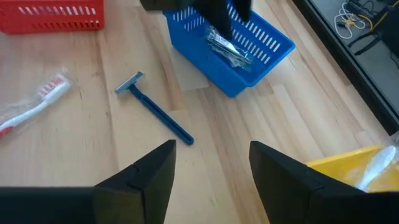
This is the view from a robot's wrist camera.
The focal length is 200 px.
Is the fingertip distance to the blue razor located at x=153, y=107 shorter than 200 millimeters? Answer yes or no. yes
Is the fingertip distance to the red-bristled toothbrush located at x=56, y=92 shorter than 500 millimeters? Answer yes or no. yes
